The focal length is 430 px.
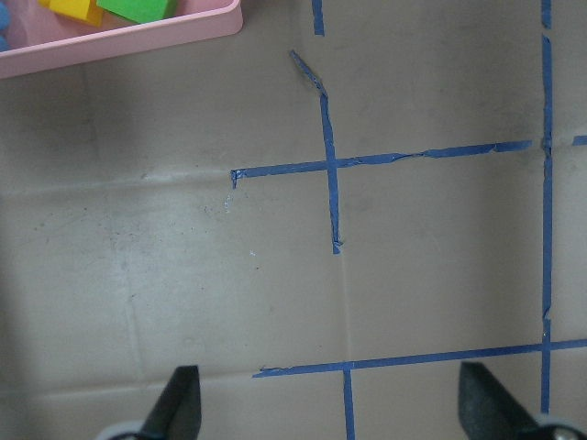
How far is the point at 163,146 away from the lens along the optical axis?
465 millimetres

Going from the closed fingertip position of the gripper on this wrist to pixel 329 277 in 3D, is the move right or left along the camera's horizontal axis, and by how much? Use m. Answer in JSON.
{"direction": "right", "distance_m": 0.028}

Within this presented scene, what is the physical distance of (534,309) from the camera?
19.66 inches

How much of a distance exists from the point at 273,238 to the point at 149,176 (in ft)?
0.502

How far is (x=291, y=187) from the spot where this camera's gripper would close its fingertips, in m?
0.328

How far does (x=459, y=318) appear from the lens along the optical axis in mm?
501

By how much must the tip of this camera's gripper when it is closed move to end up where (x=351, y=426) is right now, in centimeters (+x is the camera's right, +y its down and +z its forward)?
(5.8, 19.7, 36.5)

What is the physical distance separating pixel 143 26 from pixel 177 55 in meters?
0.096

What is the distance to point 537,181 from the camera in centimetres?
47.3

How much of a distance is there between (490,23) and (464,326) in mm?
337

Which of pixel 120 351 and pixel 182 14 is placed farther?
pixel 120 351

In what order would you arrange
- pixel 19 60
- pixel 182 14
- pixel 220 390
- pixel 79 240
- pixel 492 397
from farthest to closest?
pixel 220 390 → pixel 79 240 → pixel 182 14 → pixel 19 60 → pixel 492 397

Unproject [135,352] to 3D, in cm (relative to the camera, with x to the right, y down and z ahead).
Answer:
(-19.1, 15.8, 50.7)

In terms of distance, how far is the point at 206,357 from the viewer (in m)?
0.509

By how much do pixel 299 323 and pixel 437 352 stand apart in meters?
0.169

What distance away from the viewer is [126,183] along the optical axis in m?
0.472

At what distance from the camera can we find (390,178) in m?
0.472

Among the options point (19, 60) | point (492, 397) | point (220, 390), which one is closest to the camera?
point (492, 397)

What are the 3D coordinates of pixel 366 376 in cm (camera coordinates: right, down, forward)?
(8.5, 18.8, 51.3)

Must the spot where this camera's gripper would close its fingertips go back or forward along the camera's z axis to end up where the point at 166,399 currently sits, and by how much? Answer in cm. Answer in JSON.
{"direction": "back", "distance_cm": 3.8}

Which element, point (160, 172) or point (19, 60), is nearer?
point (19, 60)

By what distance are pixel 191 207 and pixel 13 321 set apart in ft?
0.836

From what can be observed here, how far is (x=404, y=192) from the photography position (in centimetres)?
47.5

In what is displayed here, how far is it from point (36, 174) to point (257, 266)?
0.264m

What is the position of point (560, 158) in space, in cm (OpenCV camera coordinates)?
(29.2, -6.8, 46.8)

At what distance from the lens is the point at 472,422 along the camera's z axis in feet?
0.438
